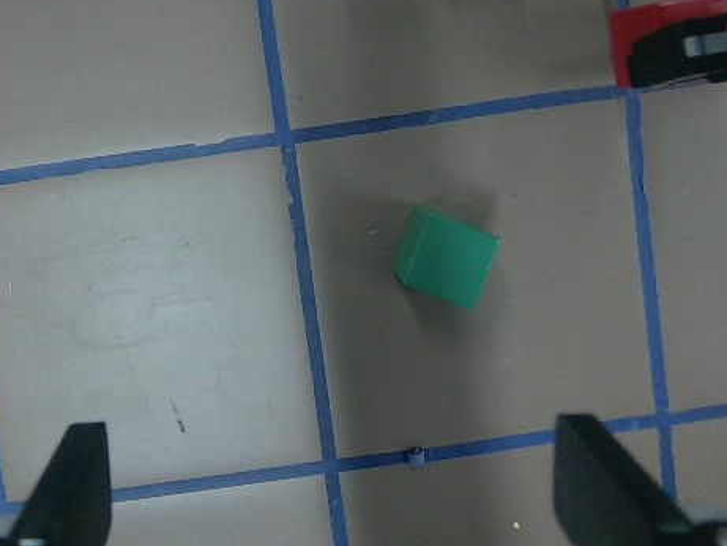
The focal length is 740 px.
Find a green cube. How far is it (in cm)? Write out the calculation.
Pixel: (445, 256)
Edge pixels: (402, 242), (488, 274)
Span in pixels = √((488 - 402)² + (274 - 242)²) = 92 px
True span ≈ 5.7 cm
Distance = focal length · true span / span in pixels = 740 · 5.7 / 92 = 45.8 cm
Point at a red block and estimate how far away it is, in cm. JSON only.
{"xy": [634, 22], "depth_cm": 46.4}
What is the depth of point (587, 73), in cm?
50.5
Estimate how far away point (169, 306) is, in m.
0.52
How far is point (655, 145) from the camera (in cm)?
51.1
